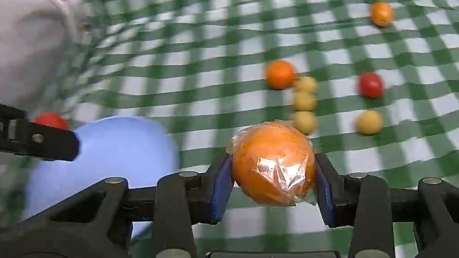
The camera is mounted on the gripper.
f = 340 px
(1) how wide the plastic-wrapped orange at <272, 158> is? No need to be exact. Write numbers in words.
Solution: three centimetres
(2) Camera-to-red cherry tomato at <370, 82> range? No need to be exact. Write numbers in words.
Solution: thirty-nine centimetres
